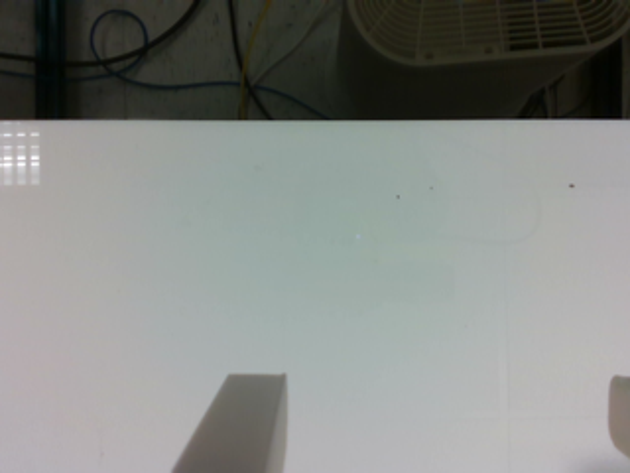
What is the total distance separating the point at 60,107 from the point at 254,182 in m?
1.14

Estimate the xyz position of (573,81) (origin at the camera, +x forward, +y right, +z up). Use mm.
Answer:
(1439, 608, 363)

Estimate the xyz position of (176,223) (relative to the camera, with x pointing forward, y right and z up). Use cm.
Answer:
(29.3, -6.8, 0.6)

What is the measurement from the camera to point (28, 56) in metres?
1.27

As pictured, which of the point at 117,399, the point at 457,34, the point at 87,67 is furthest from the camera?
the point at 87,67

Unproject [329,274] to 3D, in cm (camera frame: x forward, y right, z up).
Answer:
(29.1, 0.7, -1.9)

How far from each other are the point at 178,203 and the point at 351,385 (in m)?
0.12

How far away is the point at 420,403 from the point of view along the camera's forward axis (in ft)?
0.95

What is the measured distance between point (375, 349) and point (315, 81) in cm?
110.5

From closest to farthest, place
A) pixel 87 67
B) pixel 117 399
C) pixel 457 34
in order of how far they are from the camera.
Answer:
pixel 117 399, pixel 457 34, pixel 87 67

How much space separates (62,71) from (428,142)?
1193 mm

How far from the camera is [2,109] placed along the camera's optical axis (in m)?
1.27

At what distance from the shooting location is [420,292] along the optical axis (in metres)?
0.29

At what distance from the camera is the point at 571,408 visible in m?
0.29

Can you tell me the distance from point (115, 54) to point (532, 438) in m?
1.25

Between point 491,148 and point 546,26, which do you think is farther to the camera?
point 546,26

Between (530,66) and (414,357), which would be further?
(530,66)

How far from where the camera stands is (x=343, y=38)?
100.6 cm

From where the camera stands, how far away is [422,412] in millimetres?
289

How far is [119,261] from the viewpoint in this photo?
291 millimetres

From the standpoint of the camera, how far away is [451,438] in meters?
0.29

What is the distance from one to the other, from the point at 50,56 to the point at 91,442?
117.7 centimetres

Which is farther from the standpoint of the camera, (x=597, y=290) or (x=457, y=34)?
(x=457, y=34)
